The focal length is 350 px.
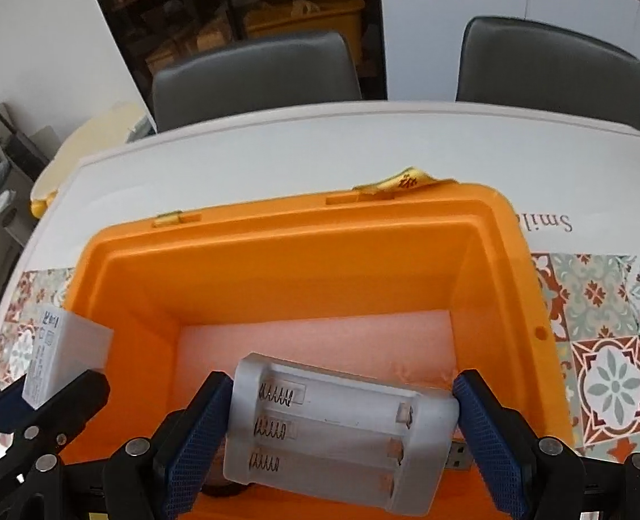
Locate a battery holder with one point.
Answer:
(339, 432)

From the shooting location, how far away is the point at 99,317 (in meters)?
0.215

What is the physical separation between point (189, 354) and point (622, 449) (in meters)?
0.416

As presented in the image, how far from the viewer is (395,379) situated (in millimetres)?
263

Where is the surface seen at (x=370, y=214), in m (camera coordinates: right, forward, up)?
(0.029, 0.200, 0.026)

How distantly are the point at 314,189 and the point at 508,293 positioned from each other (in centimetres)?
30.2

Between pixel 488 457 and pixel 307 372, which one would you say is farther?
pixel 307 372

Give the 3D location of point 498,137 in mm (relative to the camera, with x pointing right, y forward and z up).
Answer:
(250, 431, 179)

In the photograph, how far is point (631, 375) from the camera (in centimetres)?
22.1

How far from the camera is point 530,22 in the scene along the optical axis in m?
0.408

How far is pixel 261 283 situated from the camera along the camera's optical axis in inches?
10.05

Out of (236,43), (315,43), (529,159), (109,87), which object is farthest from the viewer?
(109,87)

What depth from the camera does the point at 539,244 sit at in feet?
1.060

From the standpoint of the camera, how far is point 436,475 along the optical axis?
3.73 inches

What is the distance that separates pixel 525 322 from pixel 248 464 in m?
0.132

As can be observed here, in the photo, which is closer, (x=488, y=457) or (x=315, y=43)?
(x=488, y=457)

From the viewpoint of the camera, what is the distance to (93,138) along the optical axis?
1.253 m

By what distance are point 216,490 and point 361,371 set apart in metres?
0.154
